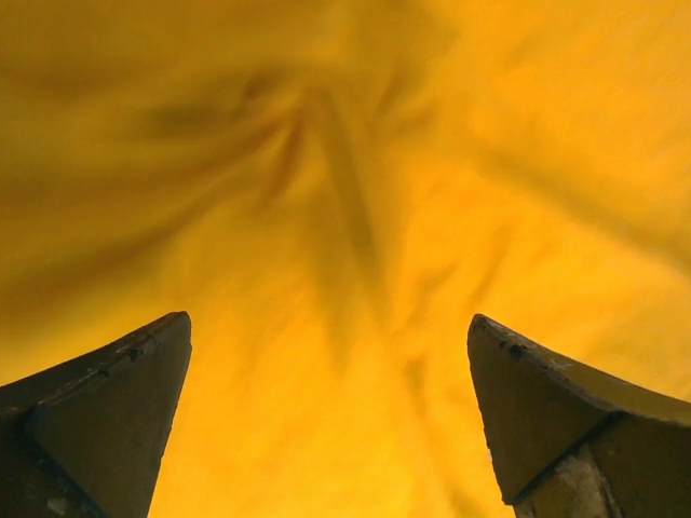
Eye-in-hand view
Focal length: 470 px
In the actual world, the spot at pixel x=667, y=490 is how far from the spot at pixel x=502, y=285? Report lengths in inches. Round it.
Around 6 in.
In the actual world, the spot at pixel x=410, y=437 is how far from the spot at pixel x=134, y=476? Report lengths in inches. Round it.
Around 6 in.
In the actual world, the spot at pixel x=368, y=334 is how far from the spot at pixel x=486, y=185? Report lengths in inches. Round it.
Around 3 in.
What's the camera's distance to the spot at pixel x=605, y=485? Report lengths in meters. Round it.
About 0.07 m.
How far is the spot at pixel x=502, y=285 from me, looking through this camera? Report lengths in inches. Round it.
8 in from the camera.
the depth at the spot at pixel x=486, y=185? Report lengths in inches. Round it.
Approximately 7 in.
